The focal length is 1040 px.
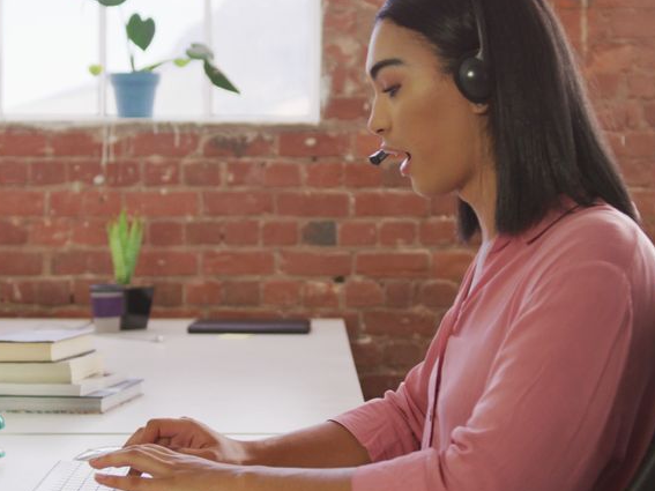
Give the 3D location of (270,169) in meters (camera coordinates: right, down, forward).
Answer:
(-0.18, -0.24, 3.28)

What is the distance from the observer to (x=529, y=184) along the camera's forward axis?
1.24 metres

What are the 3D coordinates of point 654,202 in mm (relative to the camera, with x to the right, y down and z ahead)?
(1028, -134, 3278)

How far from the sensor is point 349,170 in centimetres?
329

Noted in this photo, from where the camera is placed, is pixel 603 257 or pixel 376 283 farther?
pixel 376 283

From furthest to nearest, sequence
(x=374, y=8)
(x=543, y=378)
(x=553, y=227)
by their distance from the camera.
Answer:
(x=374, y=8) > (x=553, y=227) > (x=543, y=378)

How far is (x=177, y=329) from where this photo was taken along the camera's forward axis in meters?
2.96

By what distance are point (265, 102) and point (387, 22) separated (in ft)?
6.80

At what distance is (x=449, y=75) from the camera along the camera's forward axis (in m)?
1.31

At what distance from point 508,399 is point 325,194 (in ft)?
7.47

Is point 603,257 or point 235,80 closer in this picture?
point 603,257

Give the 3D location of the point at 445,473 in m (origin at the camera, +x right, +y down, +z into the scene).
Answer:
(0.12, 0.23, 1.05)

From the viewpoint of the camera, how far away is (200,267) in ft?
10.8

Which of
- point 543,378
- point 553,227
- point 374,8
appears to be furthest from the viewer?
point 374,8

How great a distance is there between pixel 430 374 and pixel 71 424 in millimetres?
589

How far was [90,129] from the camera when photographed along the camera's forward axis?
10.7ft

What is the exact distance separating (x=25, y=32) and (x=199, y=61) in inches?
22.9

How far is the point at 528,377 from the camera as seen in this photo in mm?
1046

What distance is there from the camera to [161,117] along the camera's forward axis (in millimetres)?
3370

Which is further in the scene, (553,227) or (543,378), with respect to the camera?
(553,227)

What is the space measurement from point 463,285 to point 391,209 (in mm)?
1777

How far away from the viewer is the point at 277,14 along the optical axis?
11.2ft

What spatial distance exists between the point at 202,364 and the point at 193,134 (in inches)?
45.7
